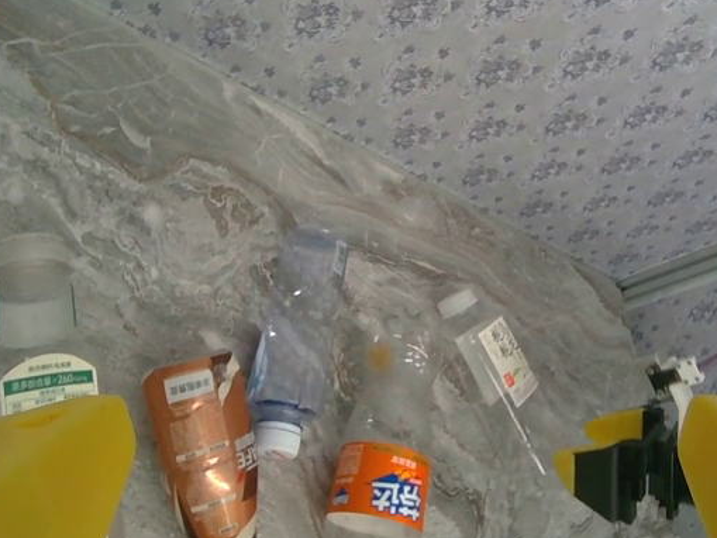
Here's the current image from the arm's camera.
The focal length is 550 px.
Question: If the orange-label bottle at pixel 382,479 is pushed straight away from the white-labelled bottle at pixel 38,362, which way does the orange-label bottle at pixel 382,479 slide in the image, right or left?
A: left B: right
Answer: B

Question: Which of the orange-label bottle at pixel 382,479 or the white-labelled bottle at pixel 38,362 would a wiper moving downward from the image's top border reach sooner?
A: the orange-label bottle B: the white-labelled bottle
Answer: B

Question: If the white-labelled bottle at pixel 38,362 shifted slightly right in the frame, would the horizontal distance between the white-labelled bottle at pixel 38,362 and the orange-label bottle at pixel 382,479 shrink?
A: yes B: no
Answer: A

